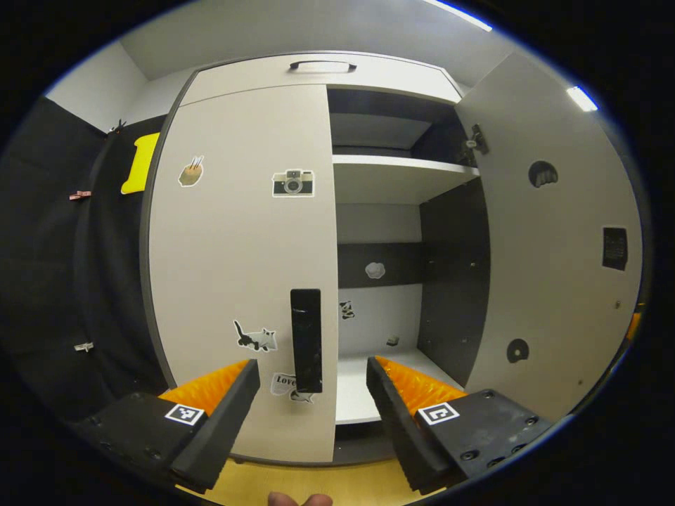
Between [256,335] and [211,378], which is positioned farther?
[256,335]

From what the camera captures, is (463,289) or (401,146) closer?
(463,289)

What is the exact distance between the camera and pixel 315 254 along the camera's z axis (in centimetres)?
25.3

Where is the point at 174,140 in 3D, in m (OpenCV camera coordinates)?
(-0.240, -0.200, 0.233)

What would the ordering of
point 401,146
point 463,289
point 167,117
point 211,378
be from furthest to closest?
point 401,146 → point 463,289 → point 167,117 → point 211,378

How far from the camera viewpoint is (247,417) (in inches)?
9.60

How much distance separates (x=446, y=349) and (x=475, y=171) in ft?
1.340

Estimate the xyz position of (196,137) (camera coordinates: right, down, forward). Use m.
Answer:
(-0.197, -0.194, 0.238)

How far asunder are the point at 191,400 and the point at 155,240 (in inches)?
10.15

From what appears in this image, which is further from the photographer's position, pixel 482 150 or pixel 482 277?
pixel 482 277

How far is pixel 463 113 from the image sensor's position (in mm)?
267

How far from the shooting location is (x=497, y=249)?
0.265 m

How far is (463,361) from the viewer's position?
0.335 meters

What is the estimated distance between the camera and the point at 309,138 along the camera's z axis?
25.5 centimetres

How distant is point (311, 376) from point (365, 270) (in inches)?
14.98

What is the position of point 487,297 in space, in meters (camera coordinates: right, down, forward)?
(0.240, 0.077, 0.292)

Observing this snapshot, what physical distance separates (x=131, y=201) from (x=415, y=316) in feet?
3.437

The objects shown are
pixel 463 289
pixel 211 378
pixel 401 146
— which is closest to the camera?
pixel 211 378

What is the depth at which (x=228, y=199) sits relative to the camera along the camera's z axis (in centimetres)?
24.3

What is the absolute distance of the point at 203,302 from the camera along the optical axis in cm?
23.8

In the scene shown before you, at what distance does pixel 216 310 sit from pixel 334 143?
0.518m

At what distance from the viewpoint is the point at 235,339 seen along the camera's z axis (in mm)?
243

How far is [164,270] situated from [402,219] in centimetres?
54.1
